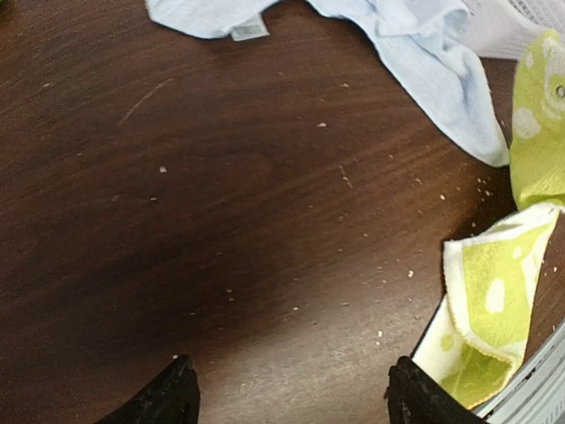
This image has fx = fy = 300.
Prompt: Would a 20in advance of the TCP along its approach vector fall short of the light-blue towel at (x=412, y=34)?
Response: no

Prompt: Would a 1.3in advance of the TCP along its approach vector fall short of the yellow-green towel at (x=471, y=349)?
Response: yes

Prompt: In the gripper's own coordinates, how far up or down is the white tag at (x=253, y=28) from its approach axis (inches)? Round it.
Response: 6 up

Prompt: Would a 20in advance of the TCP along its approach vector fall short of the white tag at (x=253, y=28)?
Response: no

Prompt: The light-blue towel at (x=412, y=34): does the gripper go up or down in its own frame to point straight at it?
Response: up

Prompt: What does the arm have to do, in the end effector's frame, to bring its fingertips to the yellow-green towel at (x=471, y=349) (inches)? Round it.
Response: 6 to the right, 4 down, 3 forward

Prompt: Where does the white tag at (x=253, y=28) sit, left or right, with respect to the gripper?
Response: left

